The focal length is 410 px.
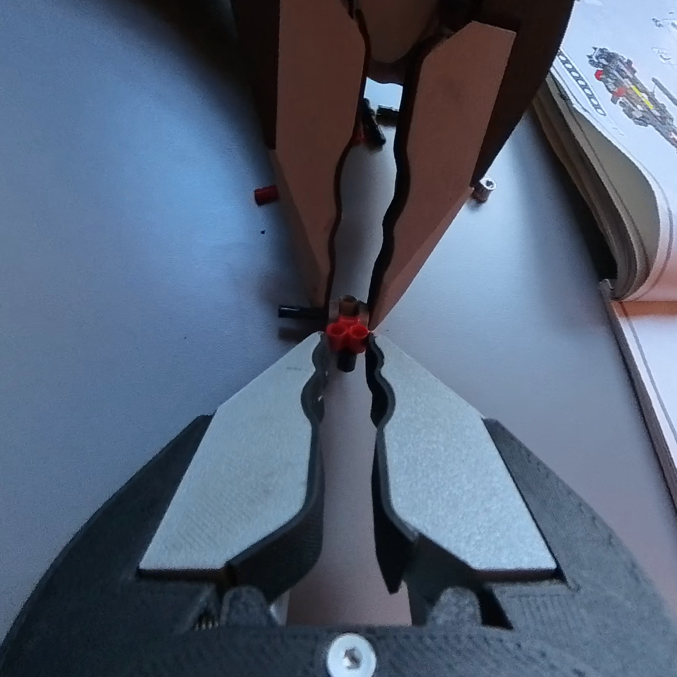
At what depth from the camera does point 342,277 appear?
0.187 meters

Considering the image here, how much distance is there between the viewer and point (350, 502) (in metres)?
0.149

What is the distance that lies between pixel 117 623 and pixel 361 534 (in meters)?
0.104

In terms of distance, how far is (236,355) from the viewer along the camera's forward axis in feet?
0.535

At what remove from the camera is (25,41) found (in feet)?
0.659

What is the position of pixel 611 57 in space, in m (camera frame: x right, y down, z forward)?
(0.177, -0.180, 0.280)

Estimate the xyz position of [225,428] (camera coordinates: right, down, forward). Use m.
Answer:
(-0.025, 0.020, 0.091)

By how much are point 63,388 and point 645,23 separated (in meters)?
0.444

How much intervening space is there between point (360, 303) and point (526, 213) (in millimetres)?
122

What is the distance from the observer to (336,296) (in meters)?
0.183

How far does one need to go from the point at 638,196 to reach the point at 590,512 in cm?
19.0

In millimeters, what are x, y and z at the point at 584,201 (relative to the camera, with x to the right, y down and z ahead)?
(141, -77, 240)

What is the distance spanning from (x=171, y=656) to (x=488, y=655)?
0.039 meters

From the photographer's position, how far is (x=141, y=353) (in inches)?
6.14

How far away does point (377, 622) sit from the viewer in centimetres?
13.4

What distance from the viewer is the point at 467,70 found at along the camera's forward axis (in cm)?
12.8

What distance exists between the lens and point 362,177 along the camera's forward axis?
0.699 feet

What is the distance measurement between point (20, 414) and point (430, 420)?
13.6 cm
